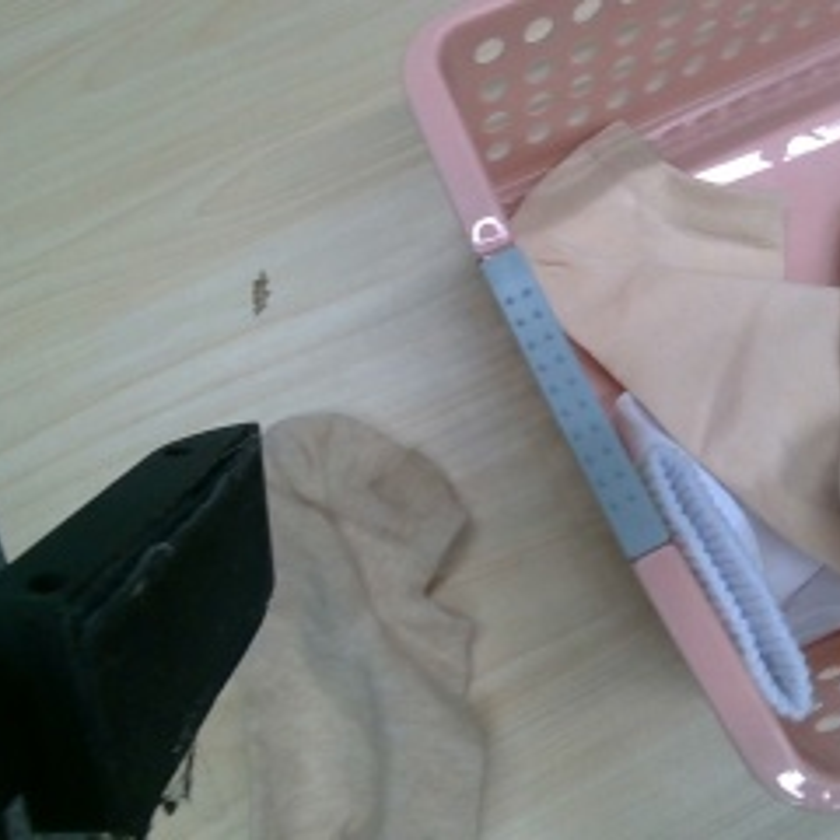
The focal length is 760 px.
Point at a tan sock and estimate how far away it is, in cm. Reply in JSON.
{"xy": [652, 246], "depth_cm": 26.4}
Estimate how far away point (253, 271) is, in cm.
27.2
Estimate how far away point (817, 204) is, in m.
0.27
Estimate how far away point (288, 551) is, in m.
0.25
